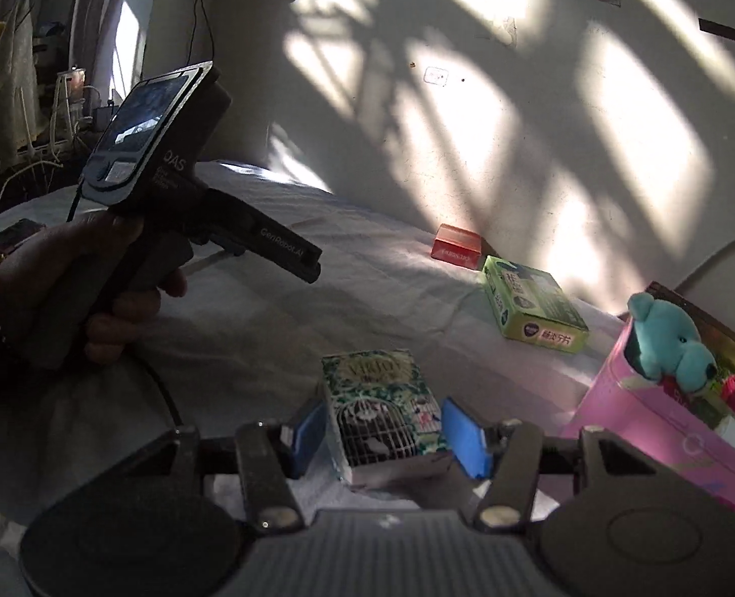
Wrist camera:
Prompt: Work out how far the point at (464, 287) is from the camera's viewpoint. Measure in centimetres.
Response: 37.0 centimetres, roughly.

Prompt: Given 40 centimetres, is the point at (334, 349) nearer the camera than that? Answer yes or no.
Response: Yes.

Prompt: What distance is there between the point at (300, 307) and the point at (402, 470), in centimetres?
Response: Straight line: 15.8 centimetres.

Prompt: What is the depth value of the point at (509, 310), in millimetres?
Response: 297 millimetres from the camera.

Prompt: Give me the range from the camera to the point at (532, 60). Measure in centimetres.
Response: 35.9 centimetres from the camera.

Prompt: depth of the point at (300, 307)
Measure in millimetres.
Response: Somewhere near 282 millimetres.

